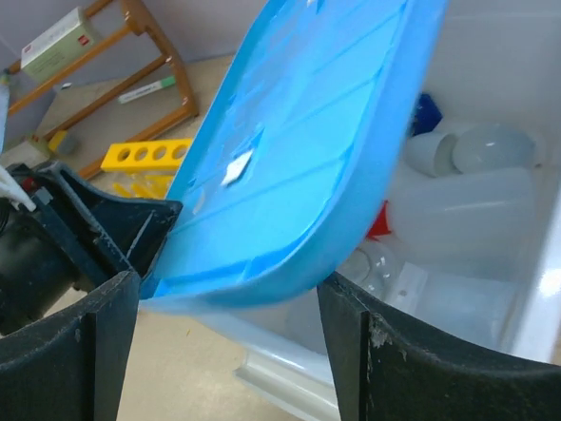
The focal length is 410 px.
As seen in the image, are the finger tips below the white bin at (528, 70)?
yes

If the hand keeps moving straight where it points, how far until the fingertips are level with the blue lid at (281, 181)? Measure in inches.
about 2.2 in

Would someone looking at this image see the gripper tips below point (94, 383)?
no

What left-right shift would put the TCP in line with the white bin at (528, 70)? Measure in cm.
25.1 cm to the right

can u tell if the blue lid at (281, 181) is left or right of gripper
right

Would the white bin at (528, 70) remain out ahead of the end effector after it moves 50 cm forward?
no

